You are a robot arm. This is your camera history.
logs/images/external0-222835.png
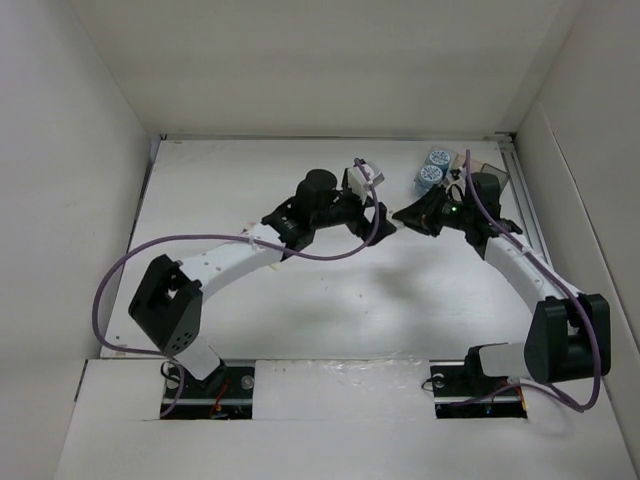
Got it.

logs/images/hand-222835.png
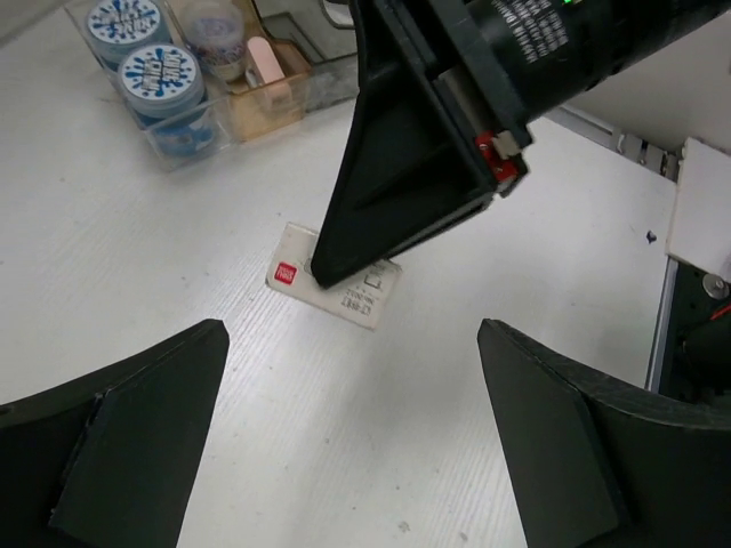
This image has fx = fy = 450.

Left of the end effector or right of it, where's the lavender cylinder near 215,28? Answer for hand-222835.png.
left
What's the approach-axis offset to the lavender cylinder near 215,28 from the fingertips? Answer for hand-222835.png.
about 14.5 inches
